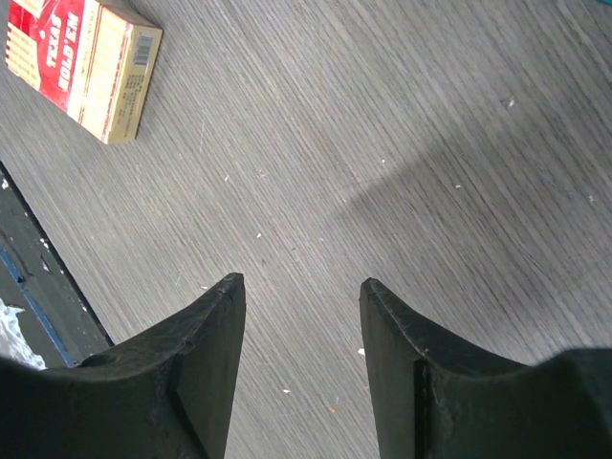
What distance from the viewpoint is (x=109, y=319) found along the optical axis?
30.5 centimetres

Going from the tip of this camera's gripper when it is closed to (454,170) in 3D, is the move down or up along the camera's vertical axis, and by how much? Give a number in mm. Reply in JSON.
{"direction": "up", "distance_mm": 43}

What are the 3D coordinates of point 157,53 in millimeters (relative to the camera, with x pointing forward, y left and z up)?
(218, 78, 93)

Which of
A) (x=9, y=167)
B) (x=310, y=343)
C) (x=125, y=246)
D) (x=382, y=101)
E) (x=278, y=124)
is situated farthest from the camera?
(x=9, y=167)

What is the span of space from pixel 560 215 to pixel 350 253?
0.088 meters

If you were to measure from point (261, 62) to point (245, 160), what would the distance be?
47mm

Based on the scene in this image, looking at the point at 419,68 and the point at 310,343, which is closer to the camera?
the point at 419,68

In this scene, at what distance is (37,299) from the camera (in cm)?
34.2

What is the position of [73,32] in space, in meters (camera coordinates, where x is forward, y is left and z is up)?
(0.214, 0.120, 0.102)

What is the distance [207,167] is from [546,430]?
206 millimetres

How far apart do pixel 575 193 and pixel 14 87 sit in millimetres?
336

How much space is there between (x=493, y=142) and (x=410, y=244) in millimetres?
54

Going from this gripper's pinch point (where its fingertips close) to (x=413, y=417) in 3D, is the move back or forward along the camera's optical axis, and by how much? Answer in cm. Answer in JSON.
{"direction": "back", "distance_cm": 7.8}

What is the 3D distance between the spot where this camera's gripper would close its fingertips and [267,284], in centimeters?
7.9

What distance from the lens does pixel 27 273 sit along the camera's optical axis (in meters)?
0.339

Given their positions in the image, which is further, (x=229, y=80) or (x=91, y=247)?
(x=91, y=247)

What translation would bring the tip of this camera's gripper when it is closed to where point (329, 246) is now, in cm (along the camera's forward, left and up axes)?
(5.1, -1.3, 1.2)

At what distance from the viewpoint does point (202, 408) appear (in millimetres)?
88

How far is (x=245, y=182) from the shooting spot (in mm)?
214

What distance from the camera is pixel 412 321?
3.83 inches

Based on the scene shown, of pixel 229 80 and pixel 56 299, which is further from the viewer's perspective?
pixel 56 299

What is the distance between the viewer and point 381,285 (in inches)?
5.02

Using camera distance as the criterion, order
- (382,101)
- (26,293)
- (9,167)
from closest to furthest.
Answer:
(382,101), (9,167), (26,293)

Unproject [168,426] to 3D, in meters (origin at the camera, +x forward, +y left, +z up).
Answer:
(0.068, 0.023, -0.032)

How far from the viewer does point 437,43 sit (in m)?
0.155

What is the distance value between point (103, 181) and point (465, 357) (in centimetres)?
25.4

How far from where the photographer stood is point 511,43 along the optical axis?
0.144m
